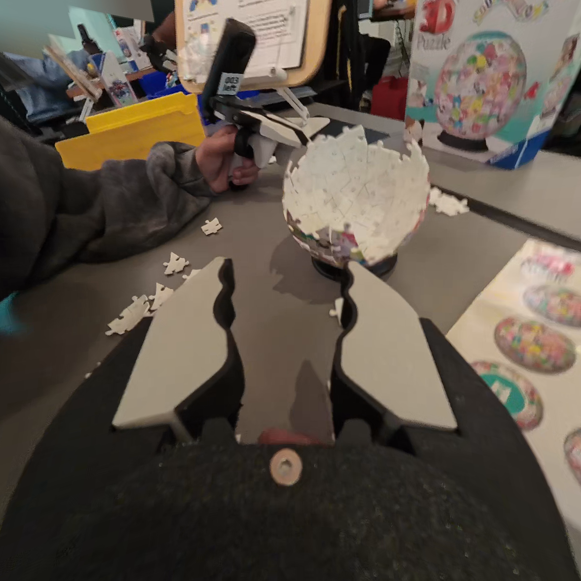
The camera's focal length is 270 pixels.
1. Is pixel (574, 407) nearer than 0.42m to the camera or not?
Yes.
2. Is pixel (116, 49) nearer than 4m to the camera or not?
Yes.
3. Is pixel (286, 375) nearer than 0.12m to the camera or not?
No.
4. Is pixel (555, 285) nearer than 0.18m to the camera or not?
No.
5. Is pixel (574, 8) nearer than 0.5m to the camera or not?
Yes.
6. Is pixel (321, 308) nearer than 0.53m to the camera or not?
Yes.
